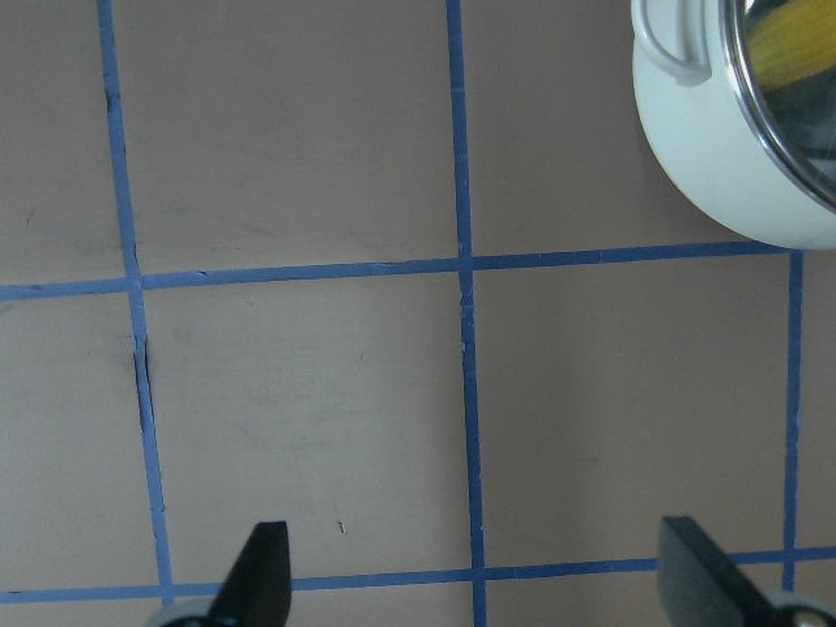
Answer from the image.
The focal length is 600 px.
Prompt: Vertically, in the tool's frame, how far is it from the tool tip's line to the pot at pixel (x=736, y=75) in m?
Response: Up 0.158 m.

Prompt: The gripper should point straight at the corn at pixel (x=793, y=39). How far must it move in each in-plane direction in m?
Response: Right 0.194 m / up 0.192 m.

Prompt: Would a 0.08 m advance of the TCP along its approach vector fall short of the corn at pixel (x=793, y=39)?
Response: Yes.

Prompt: How far is the pot at pixel (x=736, y=75) beyond where the jaws currently end, along the gripper axis in m?
Response: 0.145 m.

Prompt: How much left-right adjustment before the fingers are lined up with the pot at pixel (x=736, y=75) in m?
Response: Right 0.138 m.

